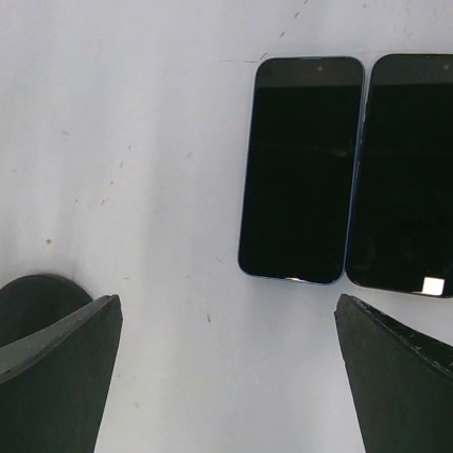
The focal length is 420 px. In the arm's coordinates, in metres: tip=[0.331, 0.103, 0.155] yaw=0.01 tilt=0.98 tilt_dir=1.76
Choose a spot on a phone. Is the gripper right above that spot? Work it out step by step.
Phone: at (307, 98)
Spot straight below the gripper: (282, 295)
Gap right in the image ≈ 0.020 m
Gap up in the image ≈ 0.129 m
Image right, in the arm's axes = (cos(yaw), sin(yaw)) = (cos(0.01), sin(0.01)) = (1.000, 0.010)
Image up, in the arm's axes = (-sin(yaw), cos(yaw)) = (-0.010, 1.000)
Move = gap right × image right + gap up × image up = 0.020 × (1.000, 0.010) + 0.129 × (-0.010, 1.000) = (0.019, 0.129) m
Target = tip + move = (0.331, 0.103) + (0.019, 0.129) = (0.350, 0.232) m
Length of the move = √(0.019² + 0.129²) = 0.130 m
Lined up (within 0.02 m)? 0.130 ≥ 0.02, so no
